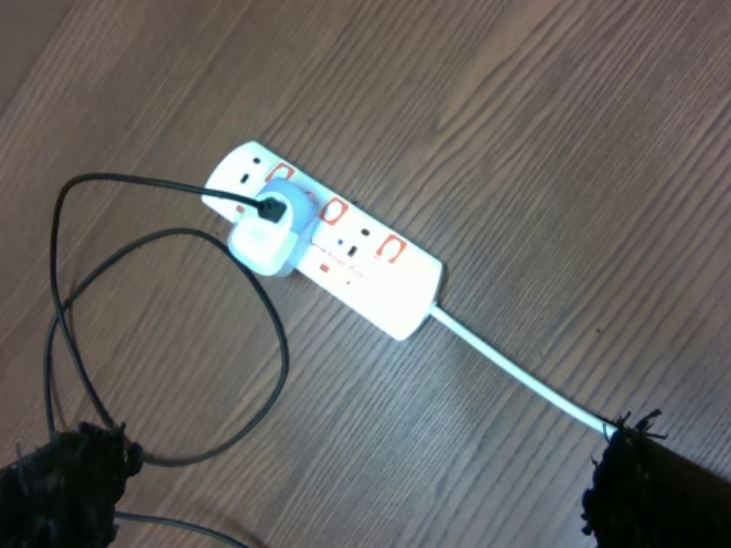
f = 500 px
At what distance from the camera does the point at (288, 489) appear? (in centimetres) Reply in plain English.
The point at (288, 489) has a depth from the camera of 39.3 centimetres.
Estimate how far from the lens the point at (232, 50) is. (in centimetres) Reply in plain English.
The point at (232, 50) sits 43.9 centimetres from the camera.
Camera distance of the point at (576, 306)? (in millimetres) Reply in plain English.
In this image, the depth of the point at (576, 306) is roughly 358 millimetres.
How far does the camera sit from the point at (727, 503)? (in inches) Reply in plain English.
The point at (727, 503) lies at roughly 2.6 inches from the camera.
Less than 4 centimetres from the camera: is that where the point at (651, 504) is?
Nope.
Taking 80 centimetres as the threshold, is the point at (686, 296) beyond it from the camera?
Nope.
